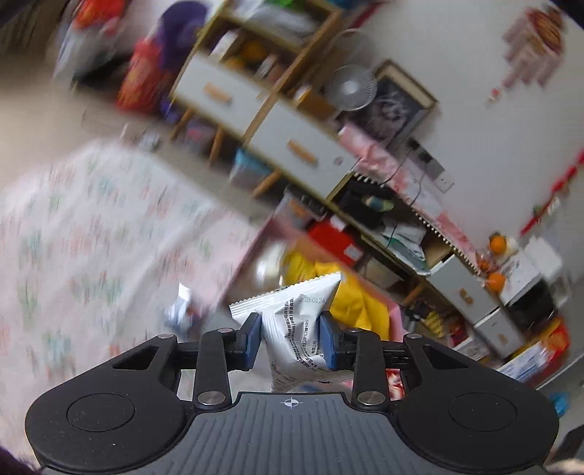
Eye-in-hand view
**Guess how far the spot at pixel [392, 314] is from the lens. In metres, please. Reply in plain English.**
The camera sees the spot at pixel [392, 314] at a depth of 0.411m.

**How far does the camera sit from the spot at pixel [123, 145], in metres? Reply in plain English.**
The spot at pixel [123, 145] has a depth from the camera of 0.343m.

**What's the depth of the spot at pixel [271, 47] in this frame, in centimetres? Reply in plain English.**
From where the picture was taken, the spot at pixel [271, 47] is about 86.9cm away.

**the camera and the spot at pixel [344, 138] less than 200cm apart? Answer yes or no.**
yes

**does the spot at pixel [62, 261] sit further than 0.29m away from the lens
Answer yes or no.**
no

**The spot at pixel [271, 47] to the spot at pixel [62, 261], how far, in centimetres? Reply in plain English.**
A straight line from the spot at pixel [271, 47] to the spot at pixel [62, 261] would be 108.4cm long.

